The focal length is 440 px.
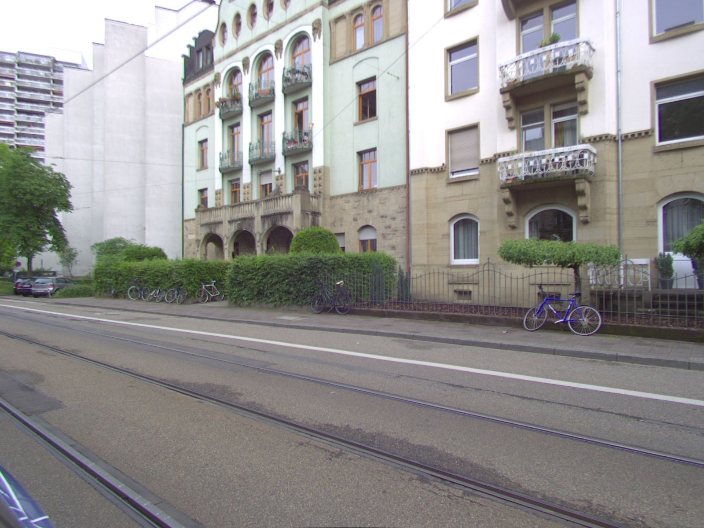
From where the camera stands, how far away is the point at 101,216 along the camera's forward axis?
154 ft

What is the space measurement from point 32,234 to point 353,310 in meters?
35.0

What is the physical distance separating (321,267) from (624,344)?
928 cm

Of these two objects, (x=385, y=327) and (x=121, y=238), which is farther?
(x=121, y=238)

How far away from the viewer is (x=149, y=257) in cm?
2762

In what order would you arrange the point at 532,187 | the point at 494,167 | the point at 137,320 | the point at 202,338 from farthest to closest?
the point at 494,167 > the point at 532,187 > the point at 137,320 > the point at 202,338

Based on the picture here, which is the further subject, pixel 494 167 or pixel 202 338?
pixel 494 167

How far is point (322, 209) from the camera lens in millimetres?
22744

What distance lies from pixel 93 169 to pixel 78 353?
45745mm

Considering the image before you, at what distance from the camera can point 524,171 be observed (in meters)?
16.7

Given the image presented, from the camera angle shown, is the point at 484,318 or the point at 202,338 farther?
the point at 484,318

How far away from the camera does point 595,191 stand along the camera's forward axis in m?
14.8

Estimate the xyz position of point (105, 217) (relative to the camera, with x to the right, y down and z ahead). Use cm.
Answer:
(-2371, -439, 4220)

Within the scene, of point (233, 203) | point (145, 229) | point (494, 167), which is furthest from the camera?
point (145, 229)

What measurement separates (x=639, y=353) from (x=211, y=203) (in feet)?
90.6

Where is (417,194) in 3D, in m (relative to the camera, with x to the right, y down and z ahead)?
(2.89, -3.00, 19.40)

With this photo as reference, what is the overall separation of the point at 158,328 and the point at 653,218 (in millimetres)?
15526

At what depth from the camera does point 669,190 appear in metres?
13.8

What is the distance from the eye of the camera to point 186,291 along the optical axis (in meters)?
20.5

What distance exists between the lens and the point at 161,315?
1680 cm

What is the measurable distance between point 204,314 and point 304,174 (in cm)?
1072

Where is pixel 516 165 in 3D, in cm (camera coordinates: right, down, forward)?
(585, -343, 1564)

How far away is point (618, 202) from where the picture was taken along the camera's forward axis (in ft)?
48.0
